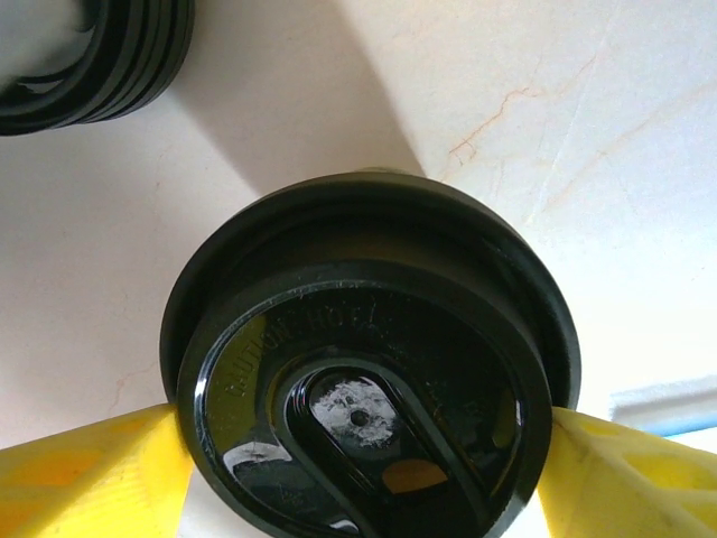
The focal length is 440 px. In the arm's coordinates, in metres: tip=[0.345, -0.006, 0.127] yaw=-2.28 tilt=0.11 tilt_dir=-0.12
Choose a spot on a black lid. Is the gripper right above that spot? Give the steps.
Black lid: at (359, 370)
Spot straight below the gripper: (362, 426)
Error right in the image ≈ 0.000 m
Error up in the image ≈ 0.017 m
Image right, in the arm's axes = (cos(yaw), sin(yaw)) = (cos(-2.28), sin(-2.28)) = (-0.651, -0.759)
Image up, in the arm's axes = (-sin(yaw), cos(yaw)) = (0.759, -0.651)
Move = error right · image right + error up · image up = 0.000 · (-0.651, -0.759) + 0.017 · (0.759, -0.651) = (0.013, -0.011) m
New position = tip + move = (0.345, -0.006) + (0.013, -0.011) = (0.358, -0.017) m
Length of the move = √(0.013² + (-0.011)²) = 0.017 m
Lined up (within 0.02 m)? 0.017 < 0.02, so yes
